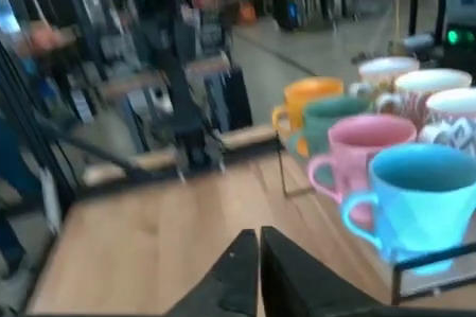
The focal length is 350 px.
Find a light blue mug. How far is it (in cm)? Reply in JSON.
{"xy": [427, 183], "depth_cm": 33.4}
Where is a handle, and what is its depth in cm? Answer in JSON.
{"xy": [359, 197], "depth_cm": 30.6}
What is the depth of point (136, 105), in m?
2.197
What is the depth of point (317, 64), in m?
3.922
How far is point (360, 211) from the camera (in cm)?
39.4
